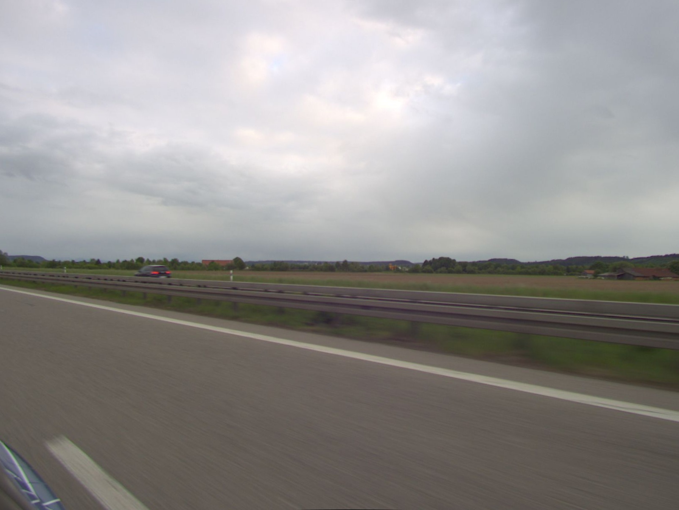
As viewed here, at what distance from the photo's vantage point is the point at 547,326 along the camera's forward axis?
6002mm

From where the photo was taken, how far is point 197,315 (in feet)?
39.0

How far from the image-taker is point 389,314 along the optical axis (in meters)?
7.82

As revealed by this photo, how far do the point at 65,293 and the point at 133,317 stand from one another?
1099 cm

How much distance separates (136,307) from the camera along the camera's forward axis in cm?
1435

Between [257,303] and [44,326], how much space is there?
199 inches

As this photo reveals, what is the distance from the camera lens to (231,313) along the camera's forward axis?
1130 centimetres

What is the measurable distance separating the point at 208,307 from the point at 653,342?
10.5 metres

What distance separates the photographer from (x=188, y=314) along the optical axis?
1233 cm

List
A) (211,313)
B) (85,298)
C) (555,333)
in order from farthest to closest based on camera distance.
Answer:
1. (85,298)
2. (211,313)
3. (555,333)

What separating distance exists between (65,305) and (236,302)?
317 inches

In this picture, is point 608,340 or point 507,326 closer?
point 608,340

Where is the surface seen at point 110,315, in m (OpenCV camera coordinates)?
(-6.45, 1.64, 12.16)

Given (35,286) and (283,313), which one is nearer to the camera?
(283,313)

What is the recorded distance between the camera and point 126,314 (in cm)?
1237

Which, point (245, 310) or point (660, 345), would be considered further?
point (245, 310)

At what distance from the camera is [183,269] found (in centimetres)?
3339

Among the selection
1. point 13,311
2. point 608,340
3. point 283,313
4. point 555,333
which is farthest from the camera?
point 13,311

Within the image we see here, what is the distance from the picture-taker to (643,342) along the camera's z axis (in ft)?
17.0

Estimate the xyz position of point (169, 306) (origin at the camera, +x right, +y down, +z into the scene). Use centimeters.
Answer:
(-538, 158, 1359)

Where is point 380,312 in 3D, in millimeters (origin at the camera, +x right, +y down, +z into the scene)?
(780, 1056, 8012)

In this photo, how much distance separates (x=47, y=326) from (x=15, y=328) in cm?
63

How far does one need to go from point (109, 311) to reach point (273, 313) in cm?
568
